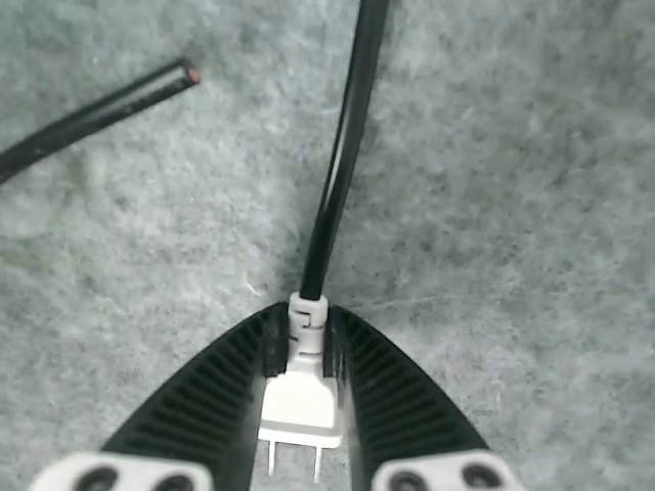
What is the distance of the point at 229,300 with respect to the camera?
120mm

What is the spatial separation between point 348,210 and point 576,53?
5.9 cm

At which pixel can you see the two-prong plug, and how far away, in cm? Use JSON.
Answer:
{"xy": [299, 404], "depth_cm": 12.0}

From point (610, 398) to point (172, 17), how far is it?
147mm

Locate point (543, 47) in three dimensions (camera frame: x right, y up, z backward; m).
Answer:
(0.043, 0.041, -0.097)

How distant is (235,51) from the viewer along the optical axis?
9.8 cm

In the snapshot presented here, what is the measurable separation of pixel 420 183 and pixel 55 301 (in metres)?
0.099

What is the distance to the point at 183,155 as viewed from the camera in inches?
4.19

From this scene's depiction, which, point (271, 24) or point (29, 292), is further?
point (29, 292)

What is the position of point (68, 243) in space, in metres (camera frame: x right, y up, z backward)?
(-0.067, 0.000, -0.115)

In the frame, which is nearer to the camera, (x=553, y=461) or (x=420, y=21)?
(x=420, y=21)

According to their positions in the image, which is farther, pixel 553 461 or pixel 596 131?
pixel 553 461

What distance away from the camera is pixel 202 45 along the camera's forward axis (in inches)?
3.84

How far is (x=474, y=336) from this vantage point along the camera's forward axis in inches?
4.86

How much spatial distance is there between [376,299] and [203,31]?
7.4 centimetres

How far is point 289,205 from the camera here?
0.110m

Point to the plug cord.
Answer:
[343, 174]

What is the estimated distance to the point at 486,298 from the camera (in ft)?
0.390

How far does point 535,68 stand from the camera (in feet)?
0.322
